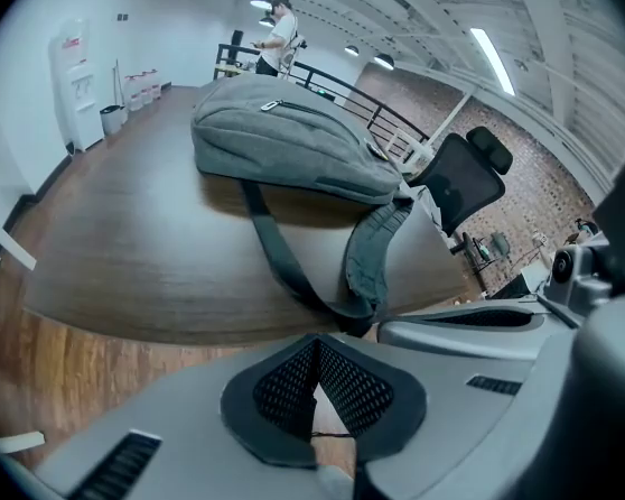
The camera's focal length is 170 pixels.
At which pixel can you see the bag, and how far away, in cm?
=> (289, 137), 20.5 cm
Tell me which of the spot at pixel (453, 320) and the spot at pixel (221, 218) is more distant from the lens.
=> spot at pixel (221, 218)
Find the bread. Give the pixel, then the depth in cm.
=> not in this picture
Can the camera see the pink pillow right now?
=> no
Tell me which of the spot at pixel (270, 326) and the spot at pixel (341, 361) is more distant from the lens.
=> spot at pixel (270, 326)
